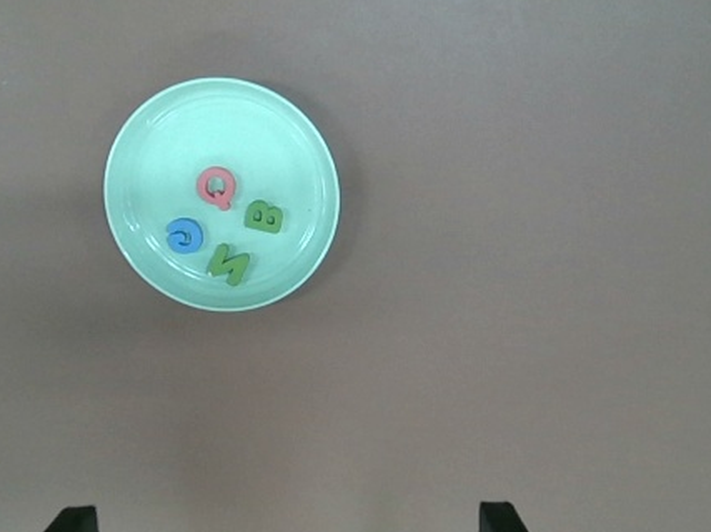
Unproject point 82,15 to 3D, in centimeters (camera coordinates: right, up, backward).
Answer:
(-22.3, 20.4, -51.9)

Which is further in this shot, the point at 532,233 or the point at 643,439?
the point at 643,439

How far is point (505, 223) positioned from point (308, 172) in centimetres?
17.8

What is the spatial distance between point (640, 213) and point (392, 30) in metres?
0.268

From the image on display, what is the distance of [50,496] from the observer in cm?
64.3

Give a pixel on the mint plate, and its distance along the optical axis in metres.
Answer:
(225, 223), 0.566 metres

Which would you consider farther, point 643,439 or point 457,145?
point 643,439

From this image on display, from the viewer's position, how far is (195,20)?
52.2 cm

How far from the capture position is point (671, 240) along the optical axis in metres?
0.582

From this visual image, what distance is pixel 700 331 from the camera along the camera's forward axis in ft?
1.992

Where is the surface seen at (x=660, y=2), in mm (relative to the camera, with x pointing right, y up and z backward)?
(244, 211, -526)

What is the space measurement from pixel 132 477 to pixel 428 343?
1.079 feet

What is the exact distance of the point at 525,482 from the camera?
650 mm

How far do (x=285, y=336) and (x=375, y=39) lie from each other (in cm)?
27.4

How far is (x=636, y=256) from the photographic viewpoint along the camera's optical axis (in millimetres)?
586

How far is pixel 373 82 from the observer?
0.539m

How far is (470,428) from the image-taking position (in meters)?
0.631

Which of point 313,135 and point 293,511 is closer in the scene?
point 313,135
